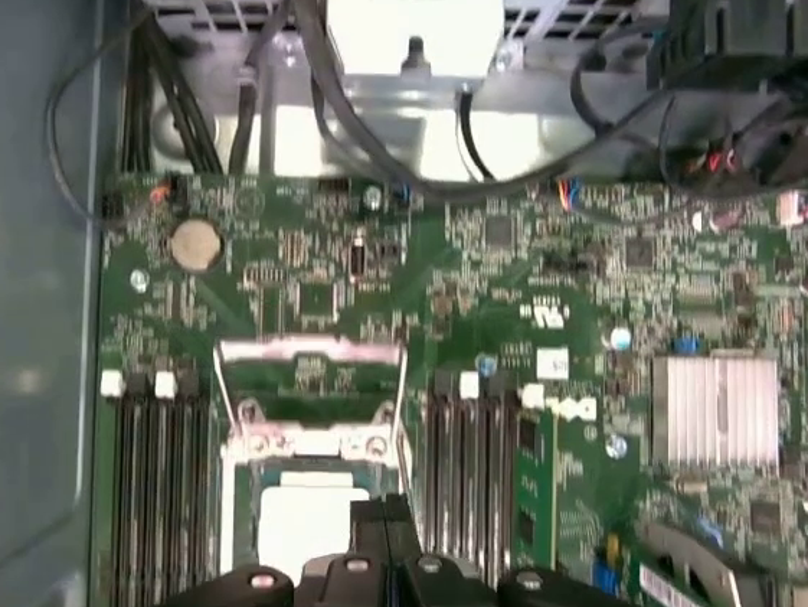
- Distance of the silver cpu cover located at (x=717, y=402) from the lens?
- Somewhere near 22.3 cm.
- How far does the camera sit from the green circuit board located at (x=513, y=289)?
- 23.3 cm.
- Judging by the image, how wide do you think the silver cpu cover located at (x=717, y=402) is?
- I'd estimate 4.8 cm.
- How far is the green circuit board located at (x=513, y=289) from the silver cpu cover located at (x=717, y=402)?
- About 9.1 cm, straight-line.
